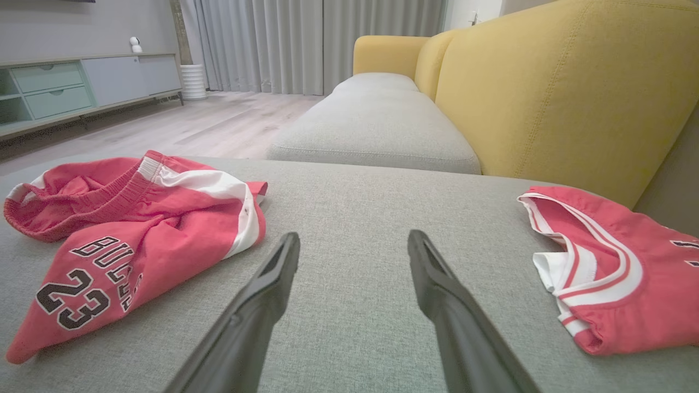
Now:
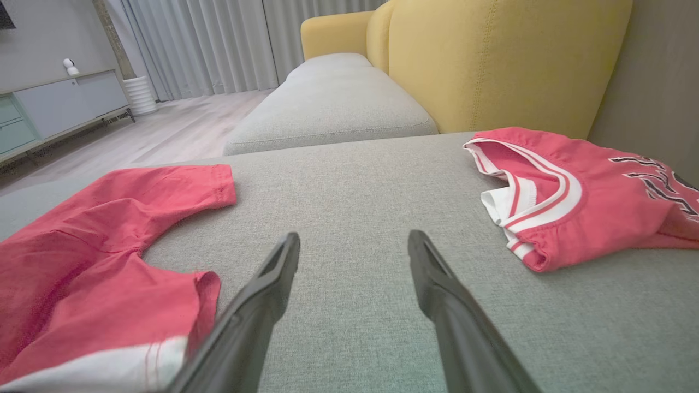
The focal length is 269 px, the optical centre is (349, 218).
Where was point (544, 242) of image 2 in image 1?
[601, 324]
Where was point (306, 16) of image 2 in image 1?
[361, 33]
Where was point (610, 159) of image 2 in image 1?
[672, 242]
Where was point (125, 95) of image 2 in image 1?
[179, 79]
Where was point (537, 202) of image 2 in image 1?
[596, 277]
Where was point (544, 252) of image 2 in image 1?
[601, 336]
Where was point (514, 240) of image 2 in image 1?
[567, 313]
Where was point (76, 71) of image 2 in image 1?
[140, 49]
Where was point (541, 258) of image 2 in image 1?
[596, 341]
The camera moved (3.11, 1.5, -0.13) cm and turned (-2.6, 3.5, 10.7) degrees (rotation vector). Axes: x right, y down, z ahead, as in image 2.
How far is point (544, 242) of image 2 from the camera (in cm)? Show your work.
Match in image 1: (601, 324)
Lens distortion: too large to triangulate
Depth ≈ 19.3 cm
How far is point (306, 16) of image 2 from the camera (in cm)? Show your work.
Match in image 1: (361, 33)
Lens distortion: small
Corrected for the turn = (361, 33) rotated by (2.6, -3.5, -10.7) degrees = (308, 16)
Disparity in x = 308 - 306 = 2 px, too small to triangulate
Depth ≈ 318.0 cm
